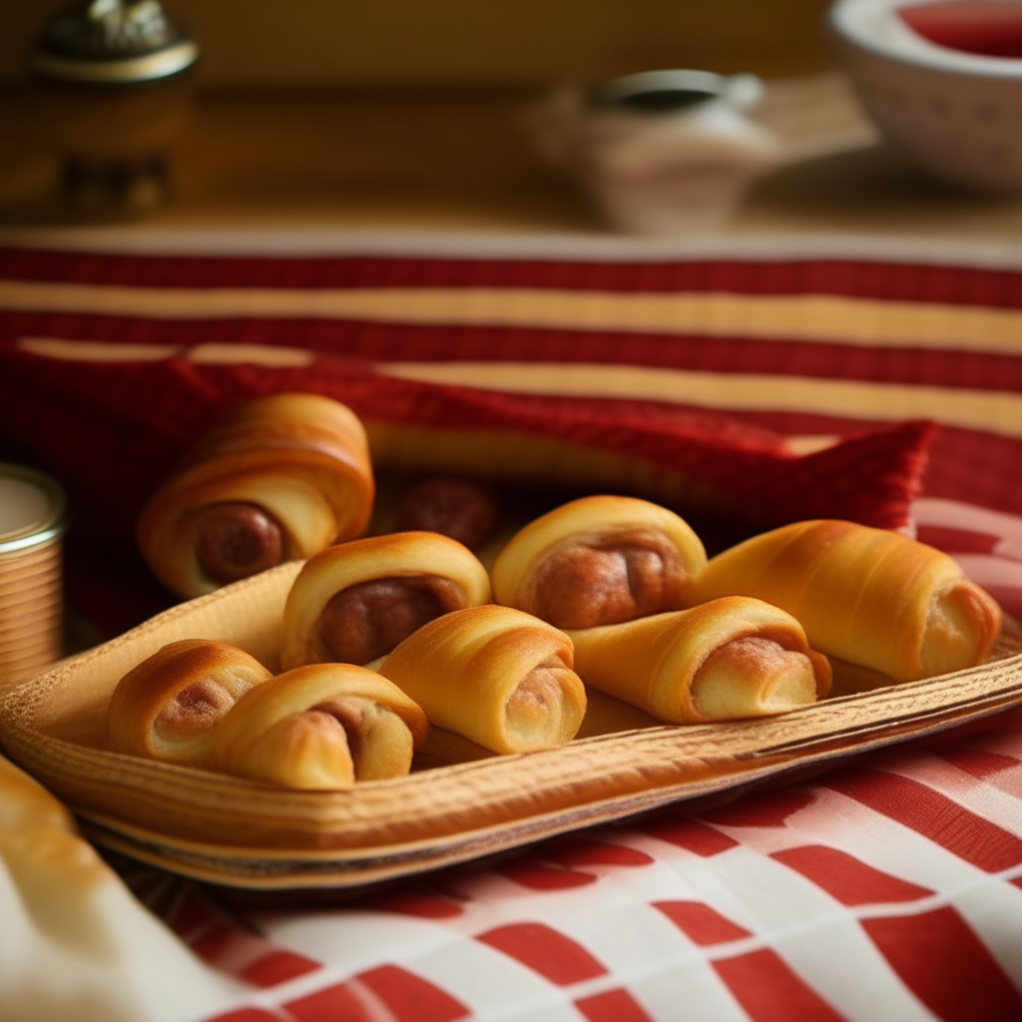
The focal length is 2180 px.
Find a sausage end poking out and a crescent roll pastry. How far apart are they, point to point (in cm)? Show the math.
Sausage end poking out: pixel (611, 582), depth ~ 43.8 cm
Crescent roll pastry: pixel (862, 596), depth ~ 43.0 cm
Difference in the image plane ~ 4.9 cm
Depth difference = 43.8 - 43.0 = 0.8 cm
Distance = sqrt(difference in the image plane**2 + depth difference**2) = sqrt(4.9**2 + 0.8**2) = 5.0 cm
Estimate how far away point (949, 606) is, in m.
0.43
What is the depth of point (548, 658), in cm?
40.7
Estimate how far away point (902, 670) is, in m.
0.43
